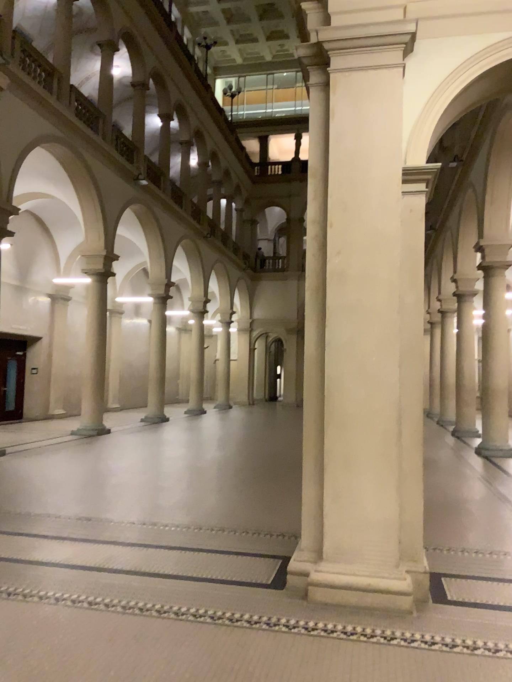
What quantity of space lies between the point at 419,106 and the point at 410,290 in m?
1.43

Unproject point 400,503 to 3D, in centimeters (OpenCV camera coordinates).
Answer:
(102, 120, 400)

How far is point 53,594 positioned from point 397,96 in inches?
174

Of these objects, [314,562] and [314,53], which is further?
[314,53]

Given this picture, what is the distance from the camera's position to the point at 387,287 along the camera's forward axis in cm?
412

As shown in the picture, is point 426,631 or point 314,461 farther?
point 314,461

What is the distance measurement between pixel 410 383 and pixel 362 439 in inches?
21.6

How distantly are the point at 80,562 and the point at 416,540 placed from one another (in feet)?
8.83

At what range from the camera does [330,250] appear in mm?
4250

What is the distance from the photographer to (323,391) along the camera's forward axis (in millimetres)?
4176

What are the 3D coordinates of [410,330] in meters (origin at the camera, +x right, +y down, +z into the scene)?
(1.15, -0.02, 4.20)

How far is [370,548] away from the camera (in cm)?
398

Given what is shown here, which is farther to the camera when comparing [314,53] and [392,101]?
[314,53]

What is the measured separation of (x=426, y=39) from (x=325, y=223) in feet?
5.36

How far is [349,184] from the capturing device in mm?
4258

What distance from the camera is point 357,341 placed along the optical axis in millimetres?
4141

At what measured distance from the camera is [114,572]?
14.7 feet

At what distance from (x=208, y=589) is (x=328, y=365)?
6.17 feet

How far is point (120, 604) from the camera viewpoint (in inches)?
153

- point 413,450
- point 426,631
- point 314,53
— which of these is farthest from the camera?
point 314,53

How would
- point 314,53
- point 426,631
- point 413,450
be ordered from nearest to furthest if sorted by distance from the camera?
point 426,631
point 413,450
point 314,53

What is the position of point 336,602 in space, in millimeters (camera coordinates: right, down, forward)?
(564, 1871, 3949)

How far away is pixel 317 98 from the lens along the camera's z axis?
4.54m
